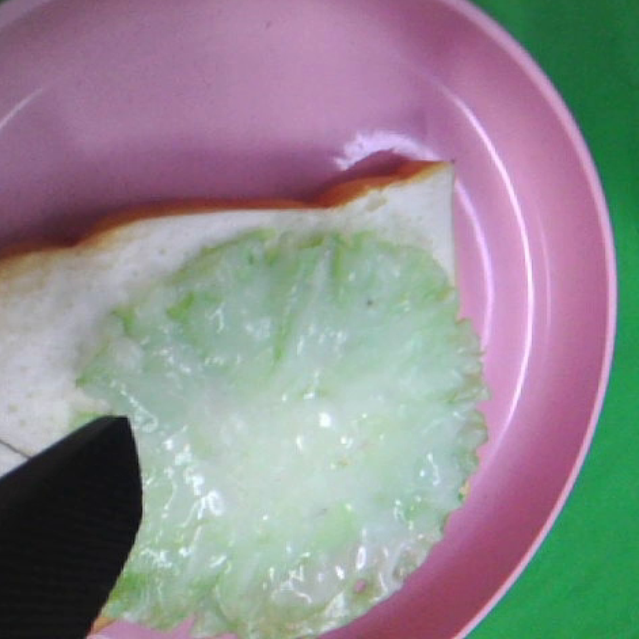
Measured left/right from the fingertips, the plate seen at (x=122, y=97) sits 0.065 m left.
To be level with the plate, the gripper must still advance 0.060 m.
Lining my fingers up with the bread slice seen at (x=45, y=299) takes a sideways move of 0.077 m left.
